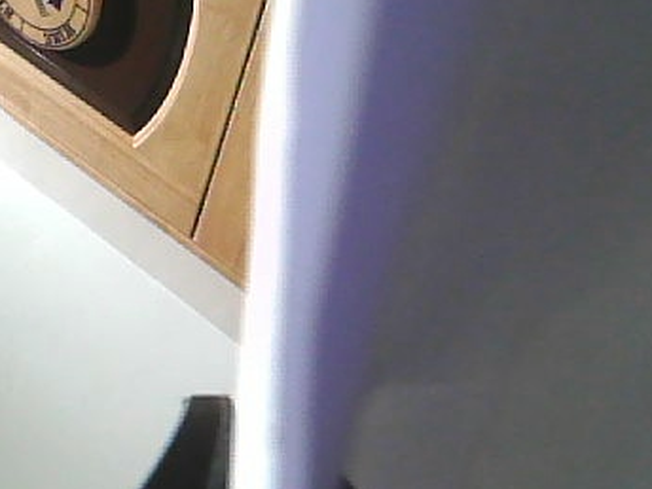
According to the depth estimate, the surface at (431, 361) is 32.8 centimetres from the camera.
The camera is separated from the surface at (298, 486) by 9.3 centimetres.
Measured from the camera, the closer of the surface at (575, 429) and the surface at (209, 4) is the surface at (575, 429).
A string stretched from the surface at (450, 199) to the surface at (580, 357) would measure 8.3 centimetres.
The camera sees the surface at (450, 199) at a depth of 28.8 centimetres.
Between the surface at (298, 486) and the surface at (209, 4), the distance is 72.6 centimetres.
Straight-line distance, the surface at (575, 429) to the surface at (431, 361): 6.5 centimetres.
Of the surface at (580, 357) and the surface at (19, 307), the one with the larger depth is the surface at (19, 307).
